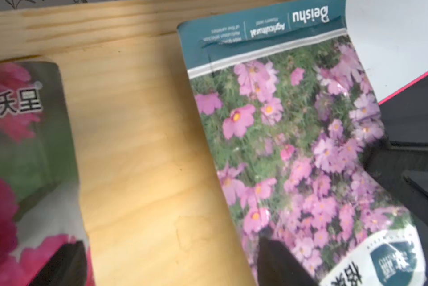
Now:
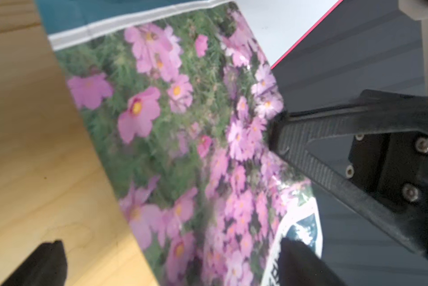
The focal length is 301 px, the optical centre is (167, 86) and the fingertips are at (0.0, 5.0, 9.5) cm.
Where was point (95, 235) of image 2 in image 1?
[215, 232]
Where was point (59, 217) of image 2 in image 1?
[189, 207]
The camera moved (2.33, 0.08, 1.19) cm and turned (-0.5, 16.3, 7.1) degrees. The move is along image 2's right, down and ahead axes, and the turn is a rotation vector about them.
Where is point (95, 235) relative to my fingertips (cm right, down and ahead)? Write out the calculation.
Same point in image 1: (215, 232)
Lens distortion: small
Without the rotation = (215, 232) rotated by (0.5, -16.3, -7.1) degrees = (146, 225)
Shift in x = 146 - 95 = 51 px
Pixels from centre = 146 - 167 = -21 px
Depth = (focal length × move right - pixels from centre × move ahead) / shift = (301 × 2.33 - (-21) × 1.19) / 51 = (701.33 - (-24.99)) / 51 = 726.32 / 51 = 14.2 cm
Right of the camera ≈ -3.4 cm
Down from the camera ≈ 6.6 cm
Offset = (right, down, depth) - fingertips = (-3.4, 6.6, 14.2) - (0.0, 5.0, 9.5) = (-3.4, 1.6, 4.7) cm
Between the fingers? no
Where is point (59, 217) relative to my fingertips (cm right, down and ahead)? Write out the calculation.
Same point in image 1: (189, 207)
Lens distortion: small
Without the rotation = (189, 207) rotated by (0.5, -16.3, -7.1) degrees = (118, 207)
Shift in x = 118 - 59 = 59 px
Pixels from centre = 118 - 167 = -49 px
Depth = (focal length × move right - pixels from centre × move ahead) / shift = (301 × 2.33 - (-49) × 1.19) / 59 = (701.33 - (-58.31)) / 59 = 759.64 / 59 = 12.9 cm
Right of the camera ≈ -4.6 cm
Down from the camera ≈ 5.3 cm
Offset = (right, down, depth) - fingertips = (-4.6, 5.3, 12.9) - (0.0, 5.0, 9.5) = (-4.6, 0.3, 3.4) cm
Between the fingers? no
